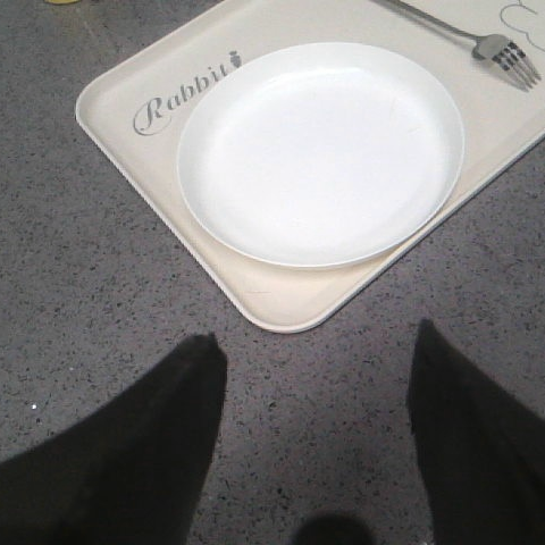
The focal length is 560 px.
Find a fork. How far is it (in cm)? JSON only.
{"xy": [496, 48], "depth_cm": 40.4}
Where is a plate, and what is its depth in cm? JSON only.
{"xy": [323, 152], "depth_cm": 37.3}
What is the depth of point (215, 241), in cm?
34.7
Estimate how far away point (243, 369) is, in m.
0.306
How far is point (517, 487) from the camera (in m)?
0.074
